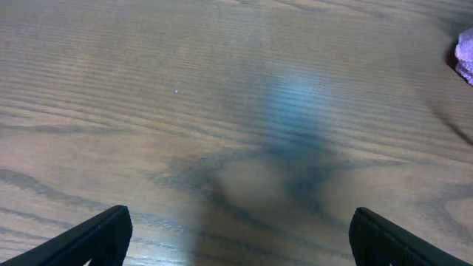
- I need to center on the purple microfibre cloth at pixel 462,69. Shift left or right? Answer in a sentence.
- In this image, the purple microfibre cloth at pixel 462,69 sits on the gripper's right.
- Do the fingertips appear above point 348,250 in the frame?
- Yes.
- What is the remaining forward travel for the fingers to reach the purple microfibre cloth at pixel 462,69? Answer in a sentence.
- The along-axis distance from the fingertips to the purple microfibre cloth at pixel 462,69 works out to 183 mm.
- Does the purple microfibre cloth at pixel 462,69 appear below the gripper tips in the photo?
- No.
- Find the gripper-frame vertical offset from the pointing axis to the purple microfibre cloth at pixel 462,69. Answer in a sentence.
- The up/down offset of the purple microfibre cloth at pixel 462,69 from the tool axis, in the gripper's own frame, is 23 mm up.
